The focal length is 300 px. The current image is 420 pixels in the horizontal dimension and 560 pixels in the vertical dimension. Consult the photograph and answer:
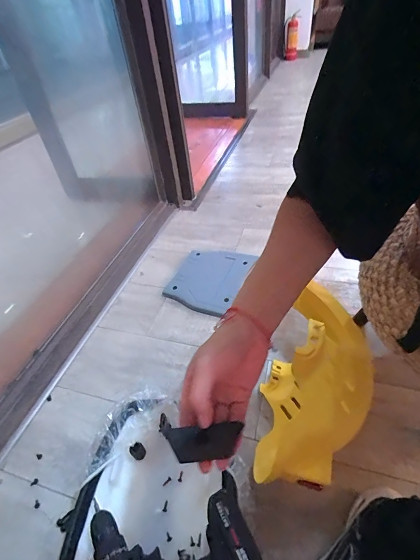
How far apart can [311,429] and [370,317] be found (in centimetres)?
23.7

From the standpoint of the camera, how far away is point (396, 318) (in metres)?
0.517

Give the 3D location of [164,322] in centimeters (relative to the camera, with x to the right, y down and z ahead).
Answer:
(-13.7, 12.8, 92.2)

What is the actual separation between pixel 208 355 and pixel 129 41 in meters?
1.141

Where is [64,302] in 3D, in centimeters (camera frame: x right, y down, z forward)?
(-63.7, 9.8, 133.0)

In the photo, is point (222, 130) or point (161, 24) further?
point (222, 130)

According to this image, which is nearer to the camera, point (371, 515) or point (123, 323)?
point (371, 515)

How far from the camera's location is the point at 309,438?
51.8 cm

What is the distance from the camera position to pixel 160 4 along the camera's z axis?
1.071 meters

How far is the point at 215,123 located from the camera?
7.805 ft

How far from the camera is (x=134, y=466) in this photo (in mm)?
551

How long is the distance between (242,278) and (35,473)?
73.2 cm

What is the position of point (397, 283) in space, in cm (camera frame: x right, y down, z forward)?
(32.6, 0.7, 53.1)

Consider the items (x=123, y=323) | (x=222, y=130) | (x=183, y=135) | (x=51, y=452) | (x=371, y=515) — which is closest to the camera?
(x=371, y=515)

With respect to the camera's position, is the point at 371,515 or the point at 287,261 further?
the point at 371,515

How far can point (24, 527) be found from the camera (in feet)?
1.896

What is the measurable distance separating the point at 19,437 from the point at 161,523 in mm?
404

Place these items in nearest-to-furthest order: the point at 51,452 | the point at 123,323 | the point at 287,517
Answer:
the point at 287,517 < the point at 51,452 < the point at 123,323

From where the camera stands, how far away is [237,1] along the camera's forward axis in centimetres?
202.9

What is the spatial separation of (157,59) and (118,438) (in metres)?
1.237

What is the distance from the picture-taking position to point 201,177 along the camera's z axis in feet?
6.361

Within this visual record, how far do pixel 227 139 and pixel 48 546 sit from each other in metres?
2.439

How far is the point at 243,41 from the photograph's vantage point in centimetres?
215.9
